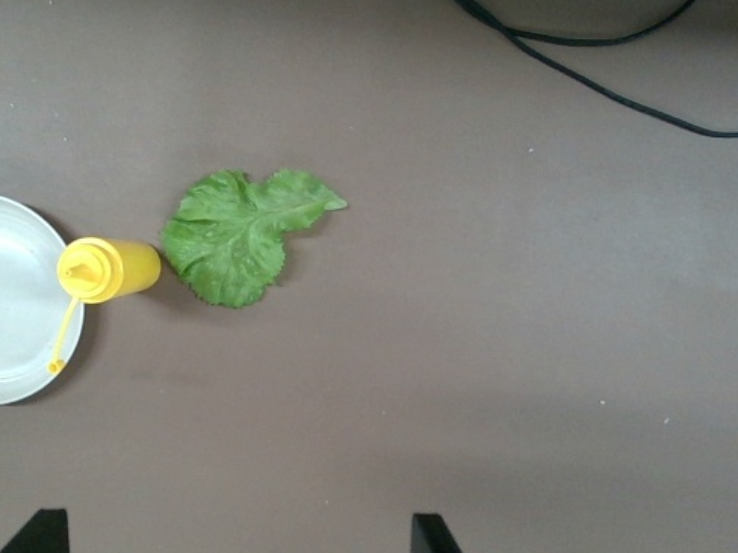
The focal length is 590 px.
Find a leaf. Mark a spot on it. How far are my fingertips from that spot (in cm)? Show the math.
Where the fingertips would meet: at (245, 526), depth: about 16.4 cm
Leaf: at (230, 221), depth: about 53.5 cm
Forward = object depth - fingertip depth = 53.5 - 16.4 = 37.1 cm
Right of the fingertips: about -3.8 cm
Down from the fingertips: about -14.4 cm
Straight-line distance = sqrt(forward^2 + right^2 + down^2) = sqrt(37.1^2 + (-3.8)^2 + (-14.4)^2) = 40.0 cm
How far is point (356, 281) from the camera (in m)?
0.554
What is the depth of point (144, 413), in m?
0.573
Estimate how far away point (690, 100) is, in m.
0.530
